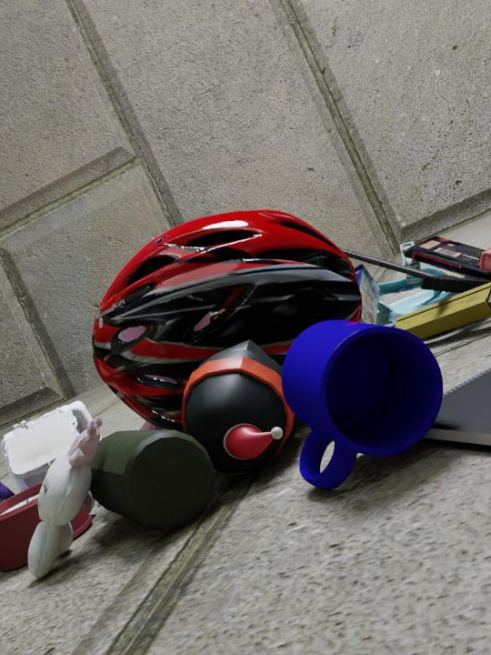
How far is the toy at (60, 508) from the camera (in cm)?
65.8
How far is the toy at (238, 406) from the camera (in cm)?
67.4
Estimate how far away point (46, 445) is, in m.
0.884
